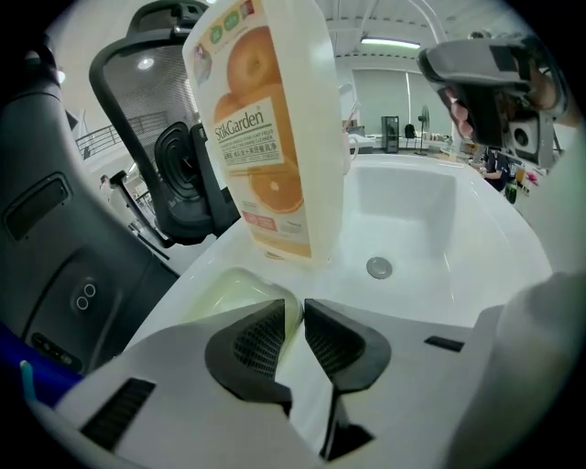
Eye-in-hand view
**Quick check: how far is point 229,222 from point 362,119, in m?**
4.939 meters

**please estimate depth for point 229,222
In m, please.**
0.463 meters

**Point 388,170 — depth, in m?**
0.292 meters

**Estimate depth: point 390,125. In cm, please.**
277.6 centimeters

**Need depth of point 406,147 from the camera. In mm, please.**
2962 millimeters

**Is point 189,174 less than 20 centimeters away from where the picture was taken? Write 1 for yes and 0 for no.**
0

